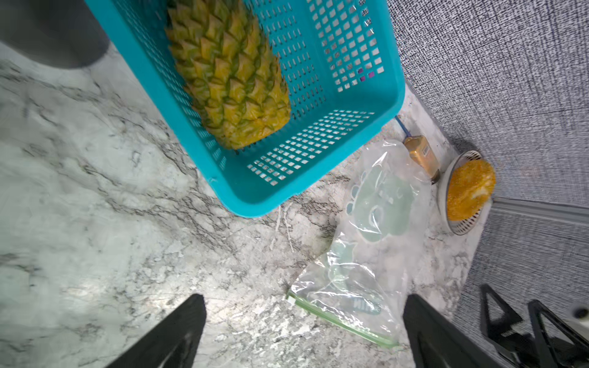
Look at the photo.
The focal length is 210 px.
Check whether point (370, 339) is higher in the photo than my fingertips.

No.

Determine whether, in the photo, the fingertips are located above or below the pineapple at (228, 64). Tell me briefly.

In the photo, the fingertips are below the pineapple at (228, 64).

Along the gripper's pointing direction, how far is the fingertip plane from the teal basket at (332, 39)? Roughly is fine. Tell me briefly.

About 28 cm, forward only.

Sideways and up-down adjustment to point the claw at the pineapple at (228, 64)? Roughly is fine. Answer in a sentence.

Slide 6 cm to the left and 10 cm up.

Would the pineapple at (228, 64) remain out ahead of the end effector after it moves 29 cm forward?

no

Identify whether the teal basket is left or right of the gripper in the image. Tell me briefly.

The teal basket? right.

